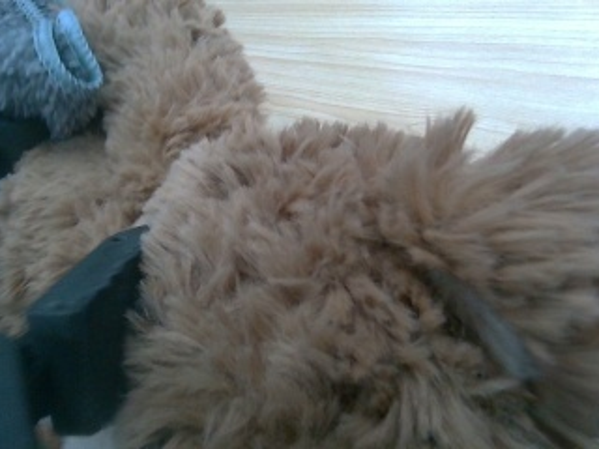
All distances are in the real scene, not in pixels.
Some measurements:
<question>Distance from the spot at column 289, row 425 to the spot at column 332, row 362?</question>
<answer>0.5 inches.</answer>
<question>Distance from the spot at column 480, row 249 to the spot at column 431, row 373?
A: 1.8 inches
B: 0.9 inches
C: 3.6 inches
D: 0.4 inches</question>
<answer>B</answer>
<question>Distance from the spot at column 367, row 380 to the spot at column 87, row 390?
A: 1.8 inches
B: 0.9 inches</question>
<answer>A</answer>
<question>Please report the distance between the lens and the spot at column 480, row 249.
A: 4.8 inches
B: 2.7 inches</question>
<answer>B</answer>
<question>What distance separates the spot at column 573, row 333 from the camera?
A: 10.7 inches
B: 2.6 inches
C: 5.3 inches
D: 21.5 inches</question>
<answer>B</answer>
